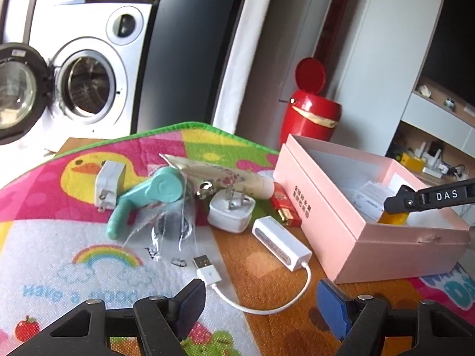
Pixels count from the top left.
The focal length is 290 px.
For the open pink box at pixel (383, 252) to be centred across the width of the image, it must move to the left.
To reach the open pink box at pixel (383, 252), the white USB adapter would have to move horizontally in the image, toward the right.
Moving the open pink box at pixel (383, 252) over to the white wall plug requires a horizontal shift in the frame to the left.
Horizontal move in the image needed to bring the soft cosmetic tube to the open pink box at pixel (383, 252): right.
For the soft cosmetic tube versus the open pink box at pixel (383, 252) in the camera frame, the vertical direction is up.
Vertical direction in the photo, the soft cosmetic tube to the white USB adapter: down.
